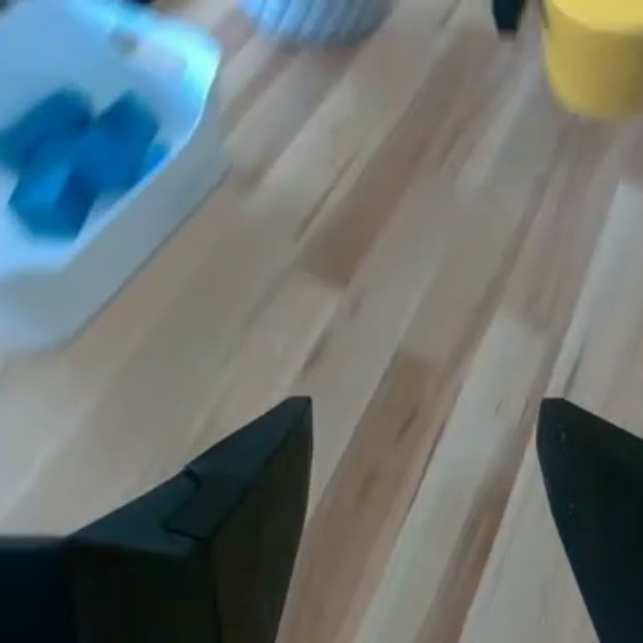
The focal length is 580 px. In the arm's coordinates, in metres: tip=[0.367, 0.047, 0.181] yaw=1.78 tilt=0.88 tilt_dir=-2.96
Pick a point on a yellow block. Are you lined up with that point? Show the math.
Yellow block: pixel (618, 41)
Going straight down, the gripper lands at: (391, 574)
Error right in the picture ≈ 0.028 m
Error up in the picture ≈ 0.051 m
Picture right, in the arm's axes = (cos(yaw), sin(yaw)) = (cos(1.78), sin(1.78)) = (-0.208, 0.978)
Picture up, in the arm's axes = (-sin(yaw), cos(yaw)) = (-0.978, -0.208)
Move = error right * picture right + error up * picture up = 0.028 * (-0.208, 0.978) + 0.051 * (-0.978, -0.208) = (-0.056, 0.017) m
Goal = tip + move = (0.367, 0.047) + (-0.056, 0.017) = (0.311, 0.064) m
Length of the move = sqrt((-0.056)^2 + 0.017^2) = 0.059 m
Lined up (within 0.02 m)? 0.059 >= 0.02, so no
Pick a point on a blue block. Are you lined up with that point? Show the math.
Blue block: pixel (59, 116)
Going straight down, the gripper lands at: (391, 574)
Error right in the picture ≈ -0.219 m
Error up in the picture ≈ 0.272 m
Picture right, in the arm's axes = (cos(yaw), sin(yaw)) = (cos(1.78), sin(1.78)) = (-0.208, 0.978)
Picture up, in the arm's axes = (-sin(yaw), cos(yaw)) = (-0.978, -0.208)
Move = error right * picture right + error up * picture up = -0.219 * (-0.208, 0.978) + 0.272 * (-0.978, -0.208) = (-0.220, -0.271) m
Goal = tip + move = (0.367, 0.047) + (-0.220, -0.271) = (0.147, -0.224) m
Length of the move = sqrt((-0.220)^2 + (-0.271)^2) = 0.349 m
Lined up (within 0.02 m)? 0.349 >= 0.02, so no
